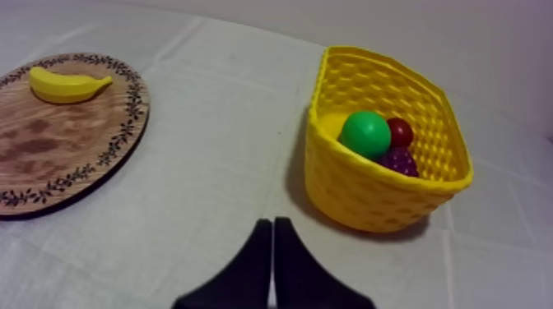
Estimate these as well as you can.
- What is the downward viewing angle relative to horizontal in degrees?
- ~45 deg
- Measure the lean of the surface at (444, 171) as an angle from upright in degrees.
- ~10 deg
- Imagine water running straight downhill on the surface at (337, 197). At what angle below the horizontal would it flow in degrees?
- ~81 deg
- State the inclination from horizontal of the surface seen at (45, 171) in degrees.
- ~8 deg
